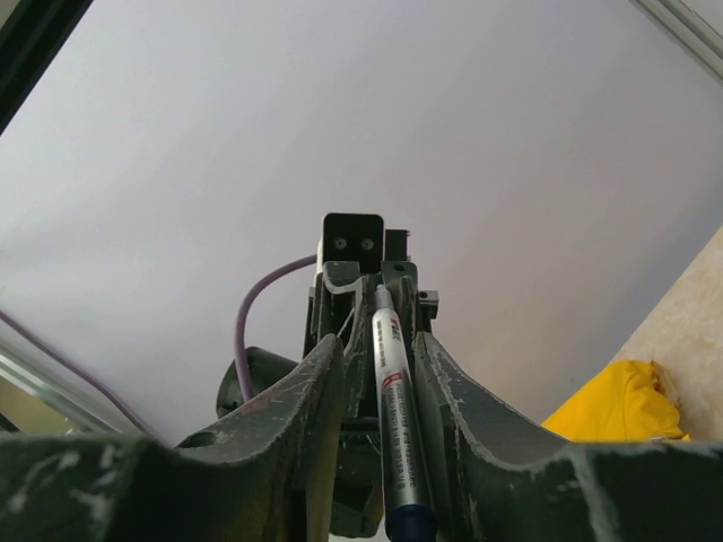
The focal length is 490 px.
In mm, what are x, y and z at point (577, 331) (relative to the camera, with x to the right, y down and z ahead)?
(351, 98, 768)

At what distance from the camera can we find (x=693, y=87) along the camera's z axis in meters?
0.709

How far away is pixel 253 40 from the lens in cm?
70.9

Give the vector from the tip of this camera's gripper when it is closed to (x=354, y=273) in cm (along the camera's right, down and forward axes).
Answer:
(-1.0, -2.0, 13.7)

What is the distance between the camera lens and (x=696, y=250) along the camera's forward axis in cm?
74.4

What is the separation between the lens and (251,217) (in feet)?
2.453

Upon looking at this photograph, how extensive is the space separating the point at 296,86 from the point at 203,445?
0.715 metres

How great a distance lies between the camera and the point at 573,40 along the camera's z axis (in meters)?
0.703

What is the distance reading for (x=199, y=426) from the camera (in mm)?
799

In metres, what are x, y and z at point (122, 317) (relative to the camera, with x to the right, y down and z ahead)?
(-0.366, 0.072, 0.773)

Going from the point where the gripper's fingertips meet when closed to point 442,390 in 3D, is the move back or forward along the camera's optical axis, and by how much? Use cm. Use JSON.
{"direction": "back", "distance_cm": 5.2}

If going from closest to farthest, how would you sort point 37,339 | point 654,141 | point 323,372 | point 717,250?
1. point 323,372
2. point 717,250
3. point 654,141
4. point 37,339

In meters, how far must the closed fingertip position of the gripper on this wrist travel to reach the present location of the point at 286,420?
0.070

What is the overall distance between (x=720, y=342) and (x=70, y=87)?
934mm

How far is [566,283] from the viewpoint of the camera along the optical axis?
75.7 cm

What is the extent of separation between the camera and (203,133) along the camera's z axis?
2.395 feet

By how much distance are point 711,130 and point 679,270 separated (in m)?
0.222

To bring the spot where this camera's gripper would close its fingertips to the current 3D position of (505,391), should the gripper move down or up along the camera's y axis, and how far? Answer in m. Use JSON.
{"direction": "down", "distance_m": 0.175}

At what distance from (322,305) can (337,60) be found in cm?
54.3

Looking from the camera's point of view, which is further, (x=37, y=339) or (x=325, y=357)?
(x=37, y=339)

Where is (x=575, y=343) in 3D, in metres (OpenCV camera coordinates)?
(0.348, 0.119, 0.770)

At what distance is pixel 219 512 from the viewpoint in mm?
49

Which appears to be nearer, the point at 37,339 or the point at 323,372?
the point at 323,372

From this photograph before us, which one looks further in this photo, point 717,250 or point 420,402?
point 717,250

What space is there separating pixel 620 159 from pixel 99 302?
32.66 inches

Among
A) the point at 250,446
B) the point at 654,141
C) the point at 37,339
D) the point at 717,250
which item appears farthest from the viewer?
the point at 37,339

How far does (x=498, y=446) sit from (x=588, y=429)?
0.617 m
